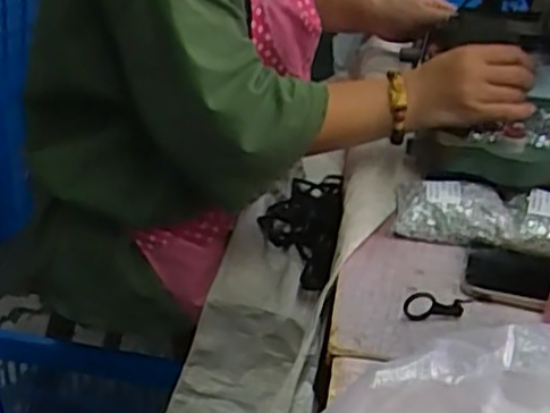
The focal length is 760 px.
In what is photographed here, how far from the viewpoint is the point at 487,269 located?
683 mm

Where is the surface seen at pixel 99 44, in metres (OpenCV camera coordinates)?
(-0.174, -0.160, 0.748)

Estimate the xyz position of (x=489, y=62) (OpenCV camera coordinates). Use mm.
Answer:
(200, -134, 710)

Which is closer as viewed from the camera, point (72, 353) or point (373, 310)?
point (373, 310)

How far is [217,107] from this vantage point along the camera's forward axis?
2.280 ft

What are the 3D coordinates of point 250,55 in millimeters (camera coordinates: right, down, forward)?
(-24, -145, 722)

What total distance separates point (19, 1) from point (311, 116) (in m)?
1.284

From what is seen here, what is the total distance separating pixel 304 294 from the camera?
0.883 m

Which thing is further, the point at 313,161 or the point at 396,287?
the point at 313,161

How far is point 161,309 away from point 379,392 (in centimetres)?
55.0

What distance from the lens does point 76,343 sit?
3.417 ft

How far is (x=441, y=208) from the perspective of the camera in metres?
0.673

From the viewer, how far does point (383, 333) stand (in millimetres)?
567

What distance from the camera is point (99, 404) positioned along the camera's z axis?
0.993m

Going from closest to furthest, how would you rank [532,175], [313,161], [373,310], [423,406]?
[423,406] → [373,310] → [532,175] → [313,161]

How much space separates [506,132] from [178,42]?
316mm

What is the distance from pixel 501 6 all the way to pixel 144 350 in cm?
63.8

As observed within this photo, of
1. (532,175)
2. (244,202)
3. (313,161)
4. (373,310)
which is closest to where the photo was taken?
(373,310)

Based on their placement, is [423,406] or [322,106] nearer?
[423,406]

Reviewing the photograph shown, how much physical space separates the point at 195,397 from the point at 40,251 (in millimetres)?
264

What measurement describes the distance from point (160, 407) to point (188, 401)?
0.214 feet

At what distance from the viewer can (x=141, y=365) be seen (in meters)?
1.007

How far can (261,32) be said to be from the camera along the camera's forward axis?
0.823 metres
